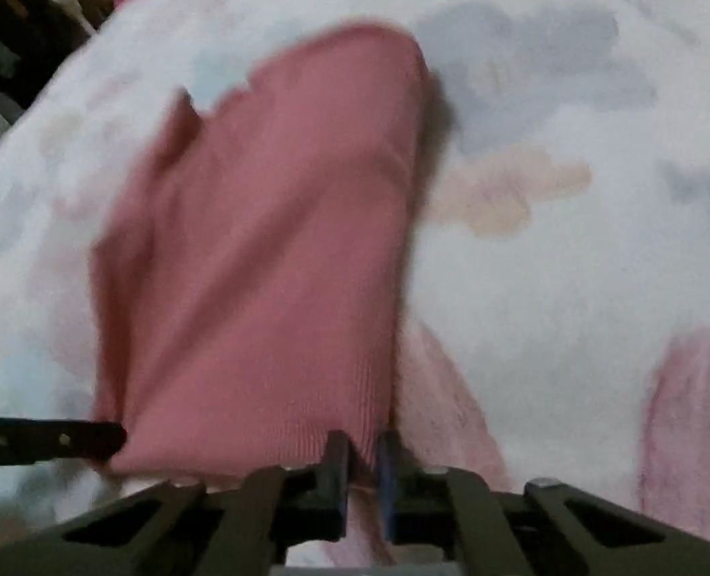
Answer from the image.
Prompt: Calculate the distance from point (446, 151) to point (352, 310). Give it in mm.
Response: 108mm

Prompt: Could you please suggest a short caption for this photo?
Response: Gripper at a folded garment

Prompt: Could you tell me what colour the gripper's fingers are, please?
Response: Black

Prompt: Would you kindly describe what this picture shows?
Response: A black robotic gripper is at the lower edge of a folded pink knitted item lying on a pale fabric with a soft floral pattern, with another dark piece at the left edge.

Prompt: Depth-wise, how much farther is point (648, 10) than point (352, 310) (mm)?
Response: 61mm

Prompt: How big is the depth gap between point (102, 54) and point (165, 567) (mm)?
Response: 744mm

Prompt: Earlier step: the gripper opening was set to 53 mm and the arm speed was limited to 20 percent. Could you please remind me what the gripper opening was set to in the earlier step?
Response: The gripper opening was set to 53 mm.

